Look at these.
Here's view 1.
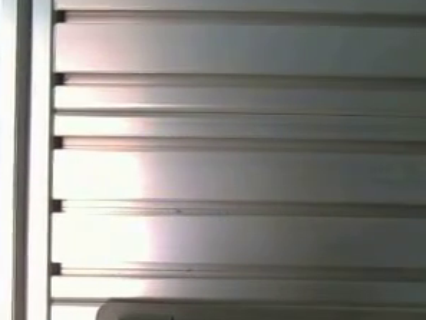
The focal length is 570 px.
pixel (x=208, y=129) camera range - 36.2 centimetres
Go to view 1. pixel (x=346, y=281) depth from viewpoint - 34.6 centimetres
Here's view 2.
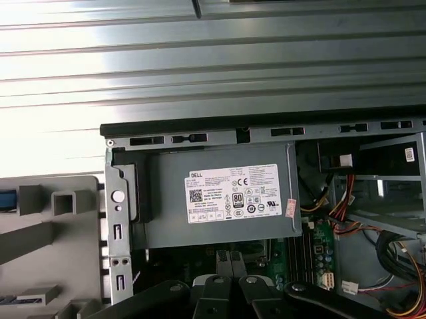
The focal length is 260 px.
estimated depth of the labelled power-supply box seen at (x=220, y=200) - 21.6 centimetres
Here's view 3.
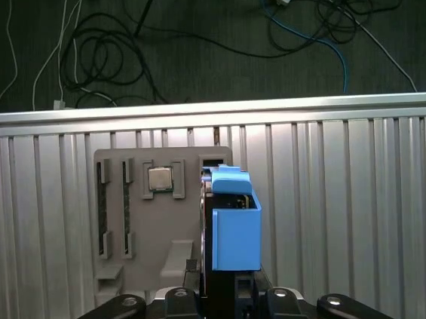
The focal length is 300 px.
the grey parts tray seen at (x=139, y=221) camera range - 45.1 centimetres
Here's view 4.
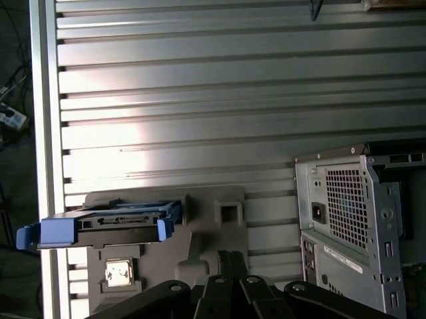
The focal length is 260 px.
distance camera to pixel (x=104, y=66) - 37.3 centimetres
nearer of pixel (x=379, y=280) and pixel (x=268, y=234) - Pixel (x=379, y=280)
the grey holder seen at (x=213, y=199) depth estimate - 36.4 centimetres
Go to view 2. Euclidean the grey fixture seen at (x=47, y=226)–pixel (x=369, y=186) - 44.8 centimetres
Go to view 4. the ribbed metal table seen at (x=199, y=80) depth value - 37.7 centimetres
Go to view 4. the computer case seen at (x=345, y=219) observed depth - 27.2 centimetres
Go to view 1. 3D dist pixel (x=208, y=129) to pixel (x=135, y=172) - 5.3 centimetres
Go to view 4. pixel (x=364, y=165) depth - 20.8 centimetres
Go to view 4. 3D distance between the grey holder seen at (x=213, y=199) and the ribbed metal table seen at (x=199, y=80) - 17.0 centimetres
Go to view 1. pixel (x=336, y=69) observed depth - 36.4 centimetres
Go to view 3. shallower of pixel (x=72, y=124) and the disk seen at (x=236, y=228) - The disk seen at (x=236, y=228)
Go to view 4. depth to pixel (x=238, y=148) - 37.4 centimetres
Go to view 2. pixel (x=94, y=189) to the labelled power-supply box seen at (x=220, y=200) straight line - 22.8 centimetres
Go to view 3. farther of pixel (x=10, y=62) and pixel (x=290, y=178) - Pixel (x=10, y=62)
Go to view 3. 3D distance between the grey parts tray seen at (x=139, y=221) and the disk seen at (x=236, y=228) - 36.2 centimetres
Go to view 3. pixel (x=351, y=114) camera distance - 45.6 centimetres
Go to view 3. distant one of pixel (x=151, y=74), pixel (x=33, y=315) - Pixel (x=151, y=74)
